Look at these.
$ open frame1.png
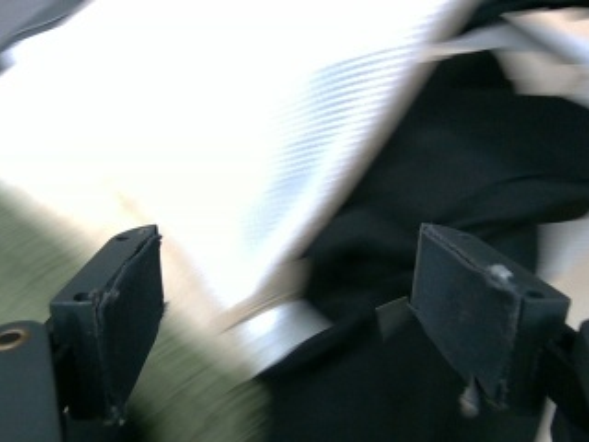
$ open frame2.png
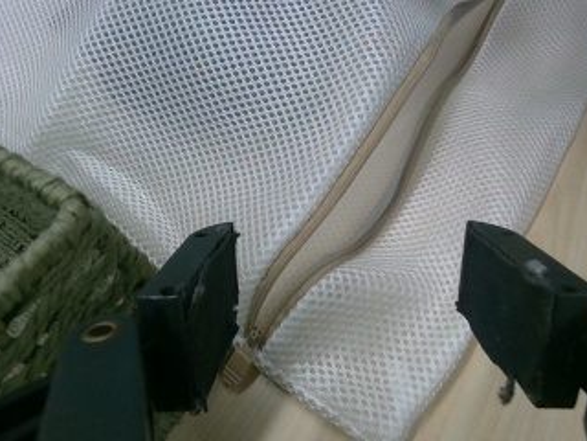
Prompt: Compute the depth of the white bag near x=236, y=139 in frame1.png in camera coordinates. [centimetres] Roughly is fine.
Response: 35 cm.

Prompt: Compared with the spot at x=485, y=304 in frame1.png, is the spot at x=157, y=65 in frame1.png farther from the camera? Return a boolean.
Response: True

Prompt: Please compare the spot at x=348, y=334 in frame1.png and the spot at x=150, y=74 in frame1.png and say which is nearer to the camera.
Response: The spot at x=348, y=334 in frame1.png.

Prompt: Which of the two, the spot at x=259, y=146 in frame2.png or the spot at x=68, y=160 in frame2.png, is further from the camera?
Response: The spot at x=68, y=160 in frame2.png.

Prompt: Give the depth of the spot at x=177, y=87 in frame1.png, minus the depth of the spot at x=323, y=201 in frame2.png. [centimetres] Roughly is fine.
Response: 20 cm.

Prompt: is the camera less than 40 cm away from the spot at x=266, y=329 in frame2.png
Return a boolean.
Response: True

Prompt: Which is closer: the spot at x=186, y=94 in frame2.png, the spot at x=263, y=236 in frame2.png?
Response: The spot at x=263, y=236 in frame2.png.

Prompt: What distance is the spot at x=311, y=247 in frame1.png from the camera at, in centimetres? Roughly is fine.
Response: 27 cm.

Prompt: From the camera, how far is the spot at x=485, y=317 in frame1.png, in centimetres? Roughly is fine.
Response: 8 cm.

